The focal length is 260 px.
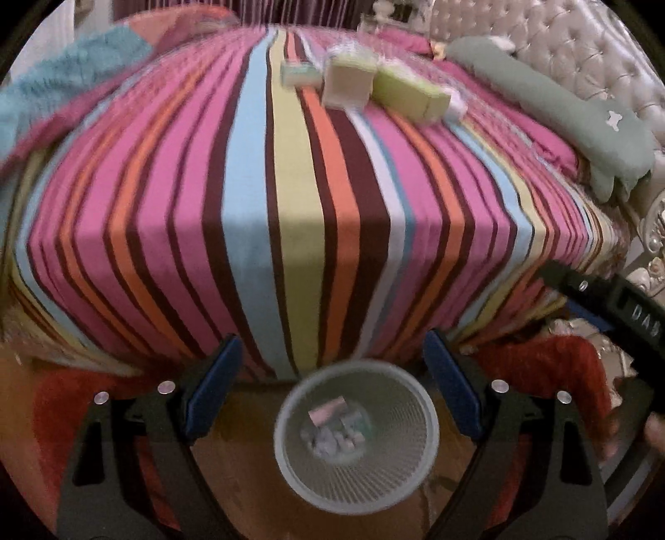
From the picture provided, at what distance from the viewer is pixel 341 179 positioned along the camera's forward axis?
18.7cm

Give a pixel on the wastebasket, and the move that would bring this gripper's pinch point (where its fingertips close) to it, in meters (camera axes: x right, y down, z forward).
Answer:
[358, 436], offset (0.055, 0.323, 0.332)

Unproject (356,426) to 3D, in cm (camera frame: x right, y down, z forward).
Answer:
(5.4, 34.9, 49.3)

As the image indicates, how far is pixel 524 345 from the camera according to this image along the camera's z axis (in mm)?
306

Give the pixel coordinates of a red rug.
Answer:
(549, 374)

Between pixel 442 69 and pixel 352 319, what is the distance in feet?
3.178

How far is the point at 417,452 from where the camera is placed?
1.089 feet

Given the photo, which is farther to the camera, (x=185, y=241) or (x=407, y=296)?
(x=407, y=296)

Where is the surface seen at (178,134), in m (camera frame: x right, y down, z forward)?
(-0.146, -0.129, 0.186)

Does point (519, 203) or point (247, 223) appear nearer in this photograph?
point (247, 223)

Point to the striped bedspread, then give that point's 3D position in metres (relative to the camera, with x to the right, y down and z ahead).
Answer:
(291, 216), at (-0.027, -0.036, 0.168)

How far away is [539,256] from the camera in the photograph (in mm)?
246

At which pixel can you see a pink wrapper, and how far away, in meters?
(326, 411), 0.491 meters

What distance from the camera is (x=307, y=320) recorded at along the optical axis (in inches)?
9.51

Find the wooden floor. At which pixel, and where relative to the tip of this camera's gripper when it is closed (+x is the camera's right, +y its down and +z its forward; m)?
(249, 465), offset (-0.185, 0.407, 0.299)

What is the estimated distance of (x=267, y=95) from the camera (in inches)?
9.60

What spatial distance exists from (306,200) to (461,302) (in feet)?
0.739

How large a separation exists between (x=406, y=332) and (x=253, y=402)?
0.412m

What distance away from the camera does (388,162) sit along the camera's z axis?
0.204m

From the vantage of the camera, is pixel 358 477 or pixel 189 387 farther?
pixel 358 477

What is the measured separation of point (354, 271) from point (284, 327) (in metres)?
0.095

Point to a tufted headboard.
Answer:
[540,46]

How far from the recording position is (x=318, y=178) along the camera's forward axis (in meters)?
0.184
